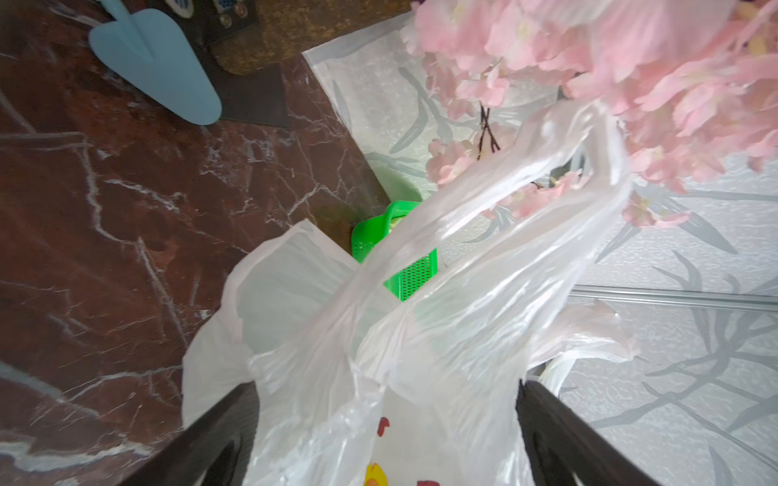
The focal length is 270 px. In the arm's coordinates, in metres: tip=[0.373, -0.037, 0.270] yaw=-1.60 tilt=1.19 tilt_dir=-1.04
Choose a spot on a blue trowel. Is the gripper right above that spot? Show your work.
Blue trowel: at (142, 46)
Going straight down, the gripper lands at: (81, 321)
Error right in the image ≈ 0.026 m
Error up in the image ≈ 0.214 m
Image right, in the arm's axes = (cos(yaw), sin(yaw)) = (cos(-1.60), sin(-1.60)) = (-0.029, -1.000)
Image up, in the arm's axes = (-sin(yaw), cos(yaw)) = (1.000, -0.029)
Move = error right × image right + error up × image up = 0.026 × (-0.029, -1.000) + 0.214 × (1.000, -0.029) = (0.213, -0.032) m
Goal = tip + move = (0.373, -0.037) + (0.213, -0.032) = (0.586, -0.069) m
Length of the move = √(0.213² + (-0.032)²) = 0.215 m
Lined up (within 0.02 m)? 0.215 ≥ 0.02, so no
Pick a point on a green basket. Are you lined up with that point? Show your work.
Green basket: at (371, 230)
Going straight down, the gripper lands at: (81, 321)
Error right in the image ≈ 0.333 m
Error up in the image ≈ 0.085 m
Image right, in the arm's axes = (cos(yaw), sin(yaw)) = (cos(-1.60), sin(-1.60)) = (-0.029, -1.000)
Image up, in the arm's axes = (-sin(yaw), cos(yaw)) = (1.000, -0.029)
Move = error right × image right + error up × image up = 0.333 × (-0.029, -1.000) + 0.085 × (1.000, -0.029) = (0.075, -0.335) m
Goal = tip + move = (0.373, -0.037) + (0.075, -0.335) = (0.448, -0.372) m
Length of the move = √(0.075² + (-0.335)²) = 0.343 m
Lined up (within 0.02 m)? 0.343 ≥ 0.02, so no
